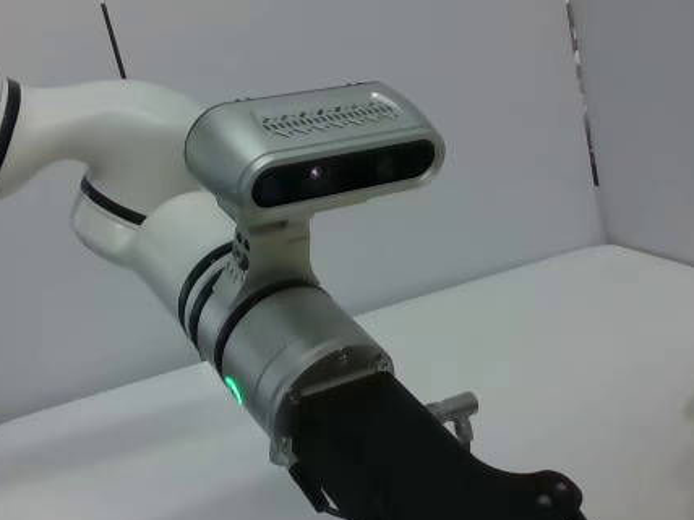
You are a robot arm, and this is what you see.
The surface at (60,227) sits 84 cm from the camera.
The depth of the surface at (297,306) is 42 cm.
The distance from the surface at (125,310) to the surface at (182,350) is 6 cm.
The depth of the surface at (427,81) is 89 cm.
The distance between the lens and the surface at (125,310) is 87 cm.
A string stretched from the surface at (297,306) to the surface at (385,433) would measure 8 cm.
